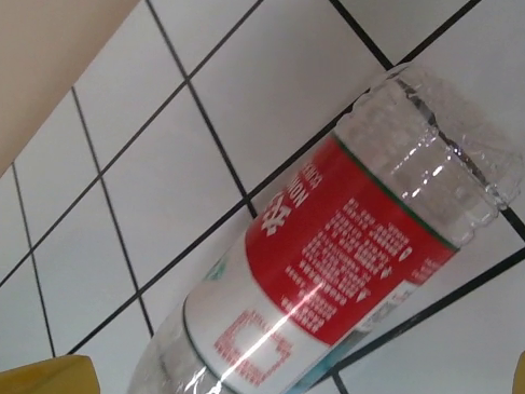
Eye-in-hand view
<question>In this wrist photo, which way must the bottle be shifted sideways to sit at the horizontal centre?</question>
<answer>left</answer>
<question>Is the gripper opening of 1 inch too narrow to fit around the label?</question>
<answer>yep</answer>
<question>Which way in the image, up or down, should the robot move the bottle to put it at the label?</question>
<answer>down</answer>
